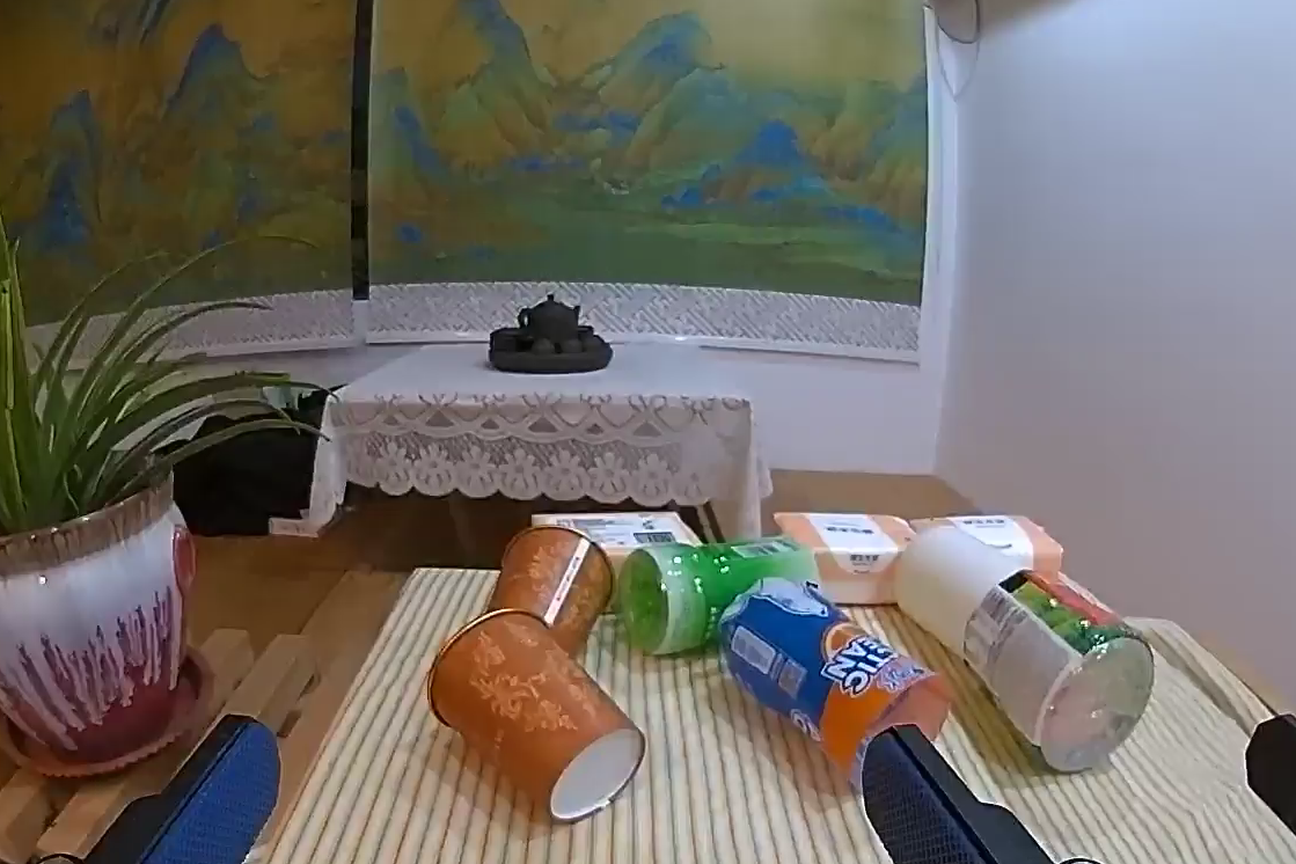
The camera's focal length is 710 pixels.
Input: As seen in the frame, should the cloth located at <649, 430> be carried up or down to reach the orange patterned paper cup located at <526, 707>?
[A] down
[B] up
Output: [A]
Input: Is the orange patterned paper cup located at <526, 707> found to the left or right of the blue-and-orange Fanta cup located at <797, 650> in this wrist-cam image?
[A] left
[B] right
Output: [A]
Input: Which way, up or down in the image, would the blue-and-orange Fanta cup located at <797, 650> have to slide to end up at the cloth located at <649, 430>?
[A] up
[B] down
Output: [A]
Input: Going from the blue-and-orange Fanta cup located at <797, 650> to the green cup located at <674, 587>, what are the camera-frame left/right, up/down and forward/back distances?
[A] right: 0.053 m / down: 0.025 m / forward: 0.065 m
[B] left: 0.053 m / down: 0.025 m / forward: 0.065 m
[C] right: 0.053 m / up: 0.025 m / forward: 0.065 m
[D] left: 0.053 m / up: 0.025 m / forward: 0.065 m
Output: [D]
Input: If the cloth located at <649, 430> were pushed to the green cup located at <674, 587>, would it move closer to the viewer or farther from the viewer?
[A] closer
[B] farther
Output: [A]
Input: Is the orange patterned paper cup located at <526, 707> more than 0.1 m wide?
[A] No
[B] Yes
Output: [A]
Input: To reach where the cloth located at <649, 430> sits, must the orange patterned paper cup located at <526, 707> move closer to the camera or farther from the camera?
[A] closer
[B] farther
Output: [B]
